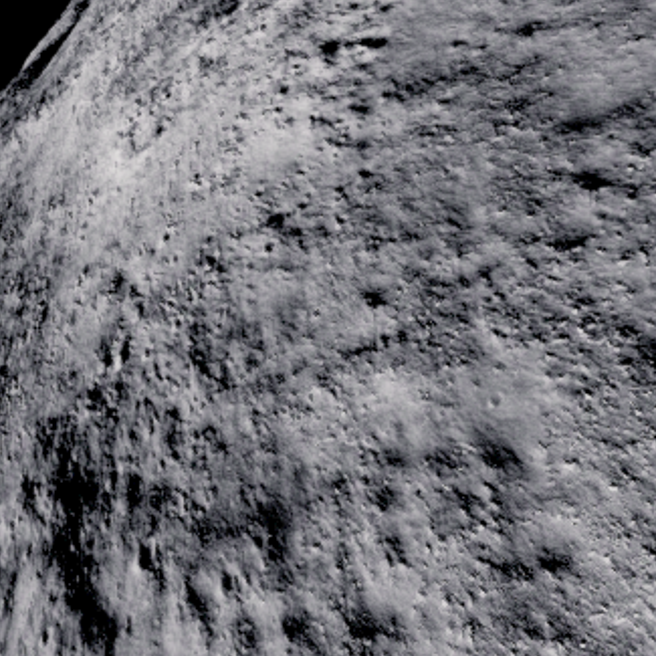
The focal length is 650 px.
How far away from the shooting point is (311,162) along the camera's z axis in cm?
1494

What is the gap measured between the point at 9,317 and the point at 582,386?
2834 cm

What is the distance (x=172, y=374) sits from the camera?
15532 millimetres

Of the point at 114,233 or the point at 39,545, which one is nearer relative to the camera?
the point at 39,545

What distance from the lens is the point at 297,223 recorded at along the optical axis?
562 inches

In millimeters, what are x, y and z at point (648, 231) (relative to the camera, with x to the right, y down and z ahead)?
(4178, -1283, 8098)

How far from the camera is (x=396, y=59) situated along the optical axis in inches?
556

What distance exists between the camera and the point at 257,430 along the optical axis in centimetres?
1225

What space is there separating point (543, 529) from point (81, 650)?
9.62m

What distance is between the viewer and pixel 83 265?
25.4 meters

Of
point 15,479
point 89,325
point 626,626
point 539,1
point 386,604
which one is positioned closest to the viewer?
point 626,626

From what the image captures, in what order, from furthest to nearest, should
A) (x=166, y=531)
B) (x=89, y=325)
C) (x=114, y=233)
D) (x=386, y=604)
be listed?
(x=114, y=233) → (x=89, y=325) → (x=166, y=531) → (x=386, y=604)

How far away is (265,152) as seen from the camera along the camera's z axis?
55.7ft

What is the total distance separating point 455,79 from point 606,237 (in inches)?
214

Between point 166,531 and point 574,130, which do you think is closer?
point 574,130

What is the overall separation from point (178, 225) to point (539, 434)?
14026mm

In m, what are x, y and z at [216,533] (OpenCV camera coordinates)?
(-1.88, 3.43, 11.86)

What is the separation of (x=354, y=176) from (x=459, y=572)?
26.5 ft

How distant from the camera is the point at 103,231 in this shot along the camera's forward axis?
83.6 ft

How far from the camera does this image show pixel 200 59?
84.8ft

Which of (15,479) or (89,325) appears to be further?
(89,325)

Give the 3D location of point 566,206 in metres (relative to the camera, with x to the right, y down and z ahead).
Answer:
(3.51, -1.81, 9.17)

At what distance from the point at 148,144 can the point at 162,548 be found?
60.2 feet
